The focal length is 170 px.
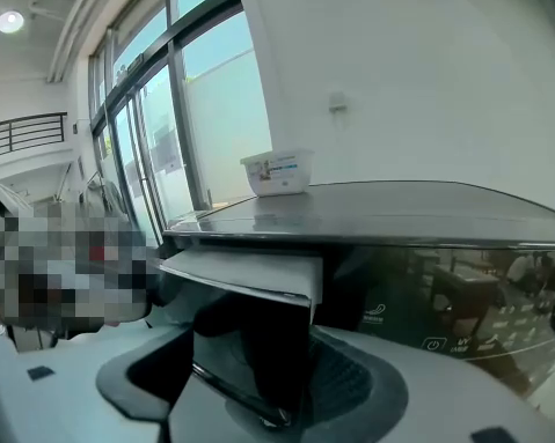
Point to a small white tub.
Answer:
(278, 172)

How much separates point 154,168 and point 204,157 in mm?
868

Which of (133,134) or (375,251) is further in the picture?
(133,134)

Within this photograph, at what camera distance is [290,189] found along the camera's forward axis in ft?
1.23

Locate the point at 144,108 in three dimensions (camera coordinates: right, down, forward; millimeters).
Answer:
(-1542, -1451, 1583)

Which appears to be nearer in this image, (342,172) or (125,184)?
(342,172)

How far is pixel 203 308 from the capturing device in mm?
89

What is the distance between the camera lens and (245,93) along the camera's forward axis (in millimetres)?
1173

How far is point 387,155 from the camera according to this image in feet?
2.57

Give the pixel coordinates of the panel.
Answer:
[252, 346]

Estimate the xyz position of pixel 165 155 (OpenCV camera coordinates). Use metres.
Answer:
(-1.204, -0.763, 1.643)

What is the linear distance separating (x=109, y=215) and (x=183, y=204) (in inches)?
54.95

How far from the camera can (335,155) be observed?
875 mm

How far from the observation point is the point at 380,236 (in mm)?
100

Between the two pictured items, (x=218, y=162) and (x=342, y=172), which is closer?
(x=342, y=172)

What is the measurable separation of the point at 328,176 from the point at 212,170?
1008mm

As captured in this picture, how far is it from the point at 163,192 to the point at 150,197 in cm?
30.0

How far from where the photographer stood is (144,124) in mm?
1645

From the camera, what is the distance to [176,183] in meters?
1.69
